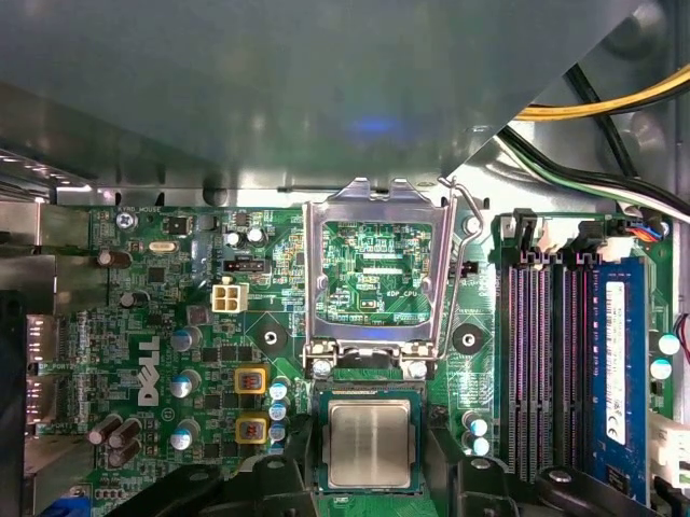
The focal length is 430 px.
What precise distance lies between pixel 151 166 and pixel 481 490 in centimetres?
13.3

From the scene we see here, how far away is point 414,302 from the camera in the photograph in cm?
16.4

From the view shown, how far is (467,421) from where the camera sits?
0.162m

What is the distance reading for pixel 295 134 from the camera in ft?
0.343

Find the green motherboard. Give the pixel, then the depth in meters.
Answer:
[162, 323], 0.163 meters

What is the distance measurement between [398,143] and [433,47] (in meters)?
0.049

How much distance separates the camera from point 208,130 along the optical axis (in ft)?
0.336

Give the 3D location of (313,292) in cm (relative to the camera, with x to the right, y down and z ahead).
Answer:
(-1.1, 1.1, 16.1)

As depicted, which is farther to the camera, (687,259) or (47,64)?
(687,259)

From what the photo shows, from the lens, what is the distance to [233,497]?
9.4 centimetres

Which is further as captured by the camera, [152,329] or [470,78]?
[152,329]

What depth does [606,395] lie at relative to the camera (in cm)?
14.7

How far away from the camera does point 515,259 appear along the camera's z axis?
15.6 cm

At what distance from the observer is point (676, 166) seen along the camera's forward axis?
175 mm

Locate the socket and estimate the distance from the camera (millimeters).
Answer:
(372, 401), 158 millimeters

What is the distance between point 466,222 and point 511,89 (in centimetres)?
9.0

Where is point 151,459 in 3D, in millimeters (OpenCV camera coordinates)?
(-73, 74, 161)

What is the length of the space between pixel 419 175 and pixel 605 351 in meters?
0.089

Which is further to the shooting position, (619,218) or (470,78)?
(619,218)
